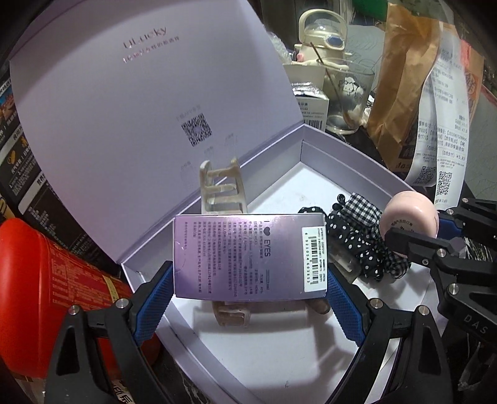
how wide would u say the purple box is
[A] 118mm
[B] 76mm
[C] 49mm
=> C
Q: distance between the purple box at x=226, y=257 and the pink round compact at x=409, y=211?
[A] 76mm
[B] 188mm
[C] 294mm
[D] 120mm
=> D
